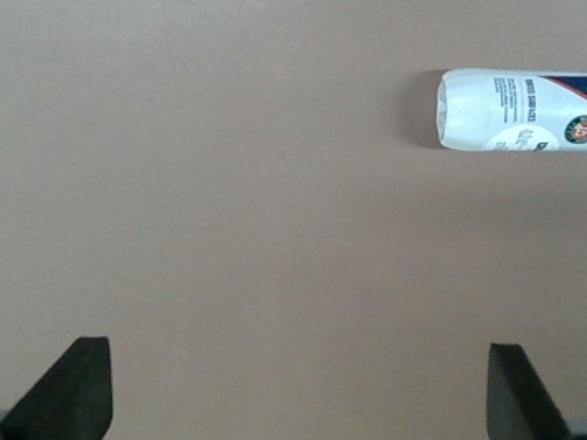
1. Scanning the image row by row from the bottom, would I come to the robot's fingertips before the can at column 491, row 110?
yes
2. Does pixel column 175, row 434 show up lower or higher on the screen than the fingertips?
lower
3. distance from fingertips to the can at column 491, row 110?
41.9 cm
